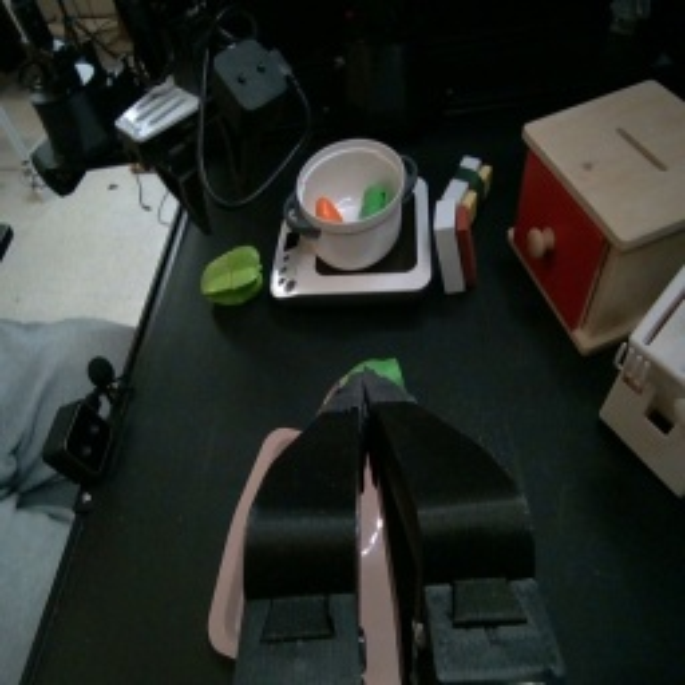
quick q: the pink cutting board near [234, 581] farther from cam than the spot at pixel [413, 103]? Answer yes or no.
No.
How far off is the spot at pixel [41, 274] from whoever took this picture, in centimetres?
167.4 cm from the camera.
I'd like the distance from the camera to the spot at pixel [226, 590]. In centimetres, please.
Estimated at 30.2 cm.
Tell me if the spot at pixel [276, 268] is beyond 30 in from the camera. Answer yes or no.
No.
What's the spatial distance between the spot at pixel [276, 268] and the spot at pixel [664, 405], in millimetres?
About 357 mm apart.
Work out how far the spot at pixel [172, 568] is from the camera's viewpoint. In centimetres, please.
Looks like 32.1 cm.
